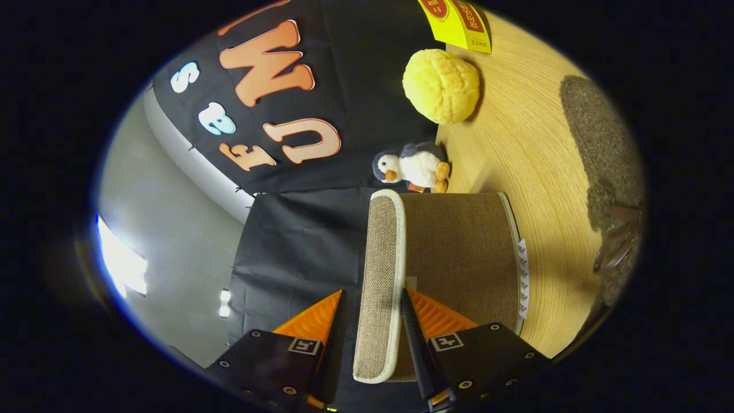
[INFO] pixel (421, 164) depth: 0.449m
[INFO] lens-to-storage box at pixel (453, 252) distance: 0.170m
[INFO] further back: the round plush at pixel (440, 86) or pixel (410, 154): Pixel (410, 154)
